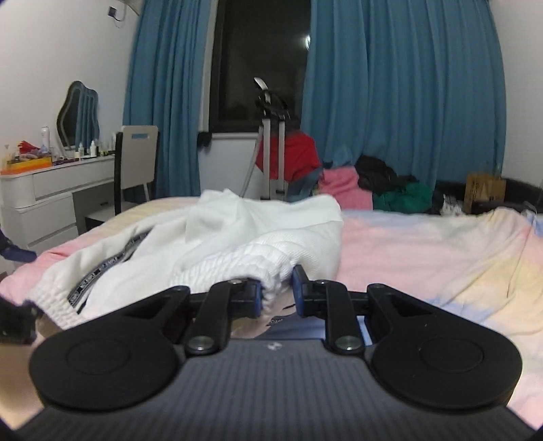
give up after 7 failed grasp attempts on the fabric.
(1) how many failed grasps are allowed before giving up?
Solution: it should give up after 7 failed grasp attempts.
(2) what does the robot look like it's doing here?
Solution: it seems to be handling a big piece of white fabric on the bed, maybe to fold or straighten it.
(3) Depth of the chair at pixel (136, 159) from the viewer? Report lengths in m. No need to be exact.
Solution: 1.3m.
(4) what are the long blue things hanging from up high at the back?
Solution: those are curtains.
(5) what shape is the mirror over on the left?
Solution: it's a rounded oval.
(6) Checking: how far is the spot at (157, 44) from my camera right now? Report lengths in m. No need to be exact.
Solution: 1.7m.
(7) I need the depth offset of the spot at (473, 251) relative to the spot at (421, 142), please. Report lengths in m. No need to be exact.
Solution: -1.0m.
